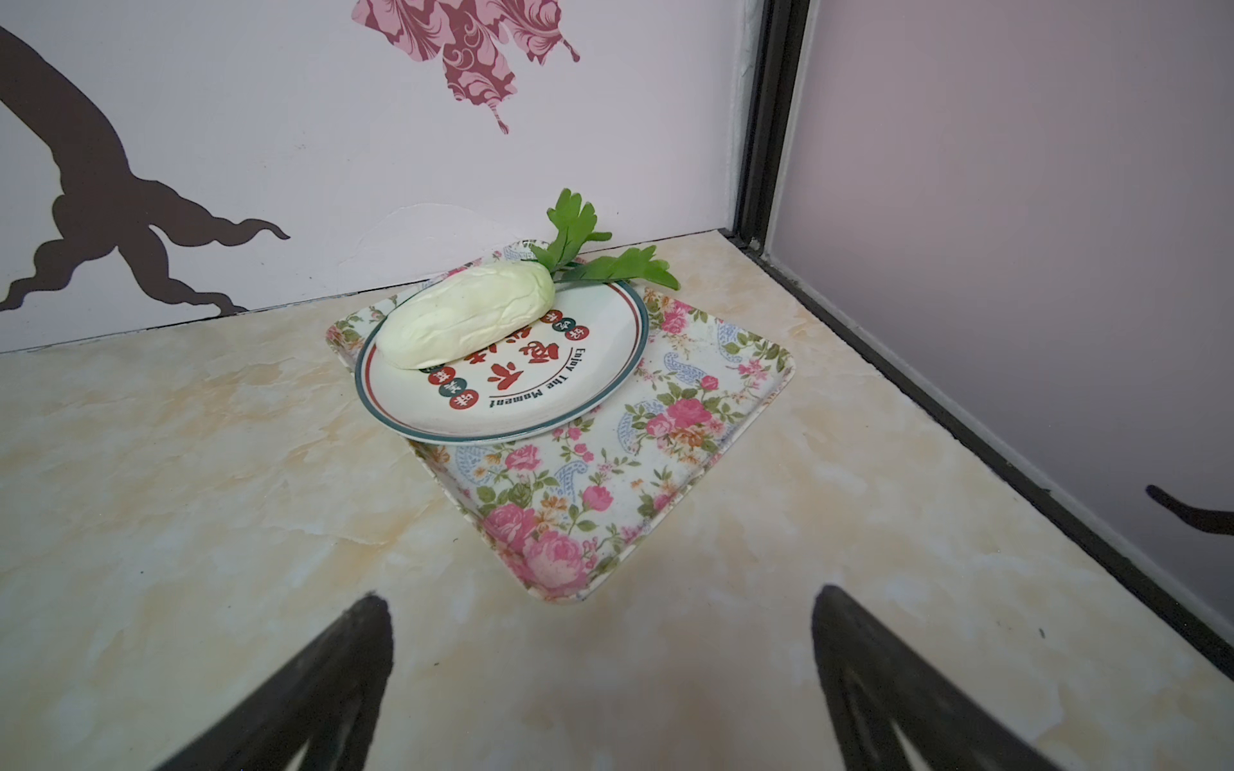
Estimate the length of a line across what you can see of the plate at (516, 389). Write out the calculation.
Real size ≈ 19.0 cm
Opposite edges: (361, 398), (646, 342)
Size in the image = √((646 - 361)² + (398 - 342)²) = 290 px
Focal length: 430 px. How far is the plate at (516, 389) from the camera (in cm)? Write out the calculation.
Depth = focal length × real size / size in the image = 430 × 19.0 / 290 = 28.2 cm
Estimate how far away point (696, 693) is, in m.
0.171
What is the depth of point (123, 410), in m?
0.320
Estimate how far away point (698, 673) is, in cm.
17.6
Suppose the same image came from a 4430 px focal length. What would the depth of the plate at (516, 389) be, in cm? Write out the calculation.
Depth = focal length × real size / size in the image = 4430 × 19.0 / 290 = 290.2 cm
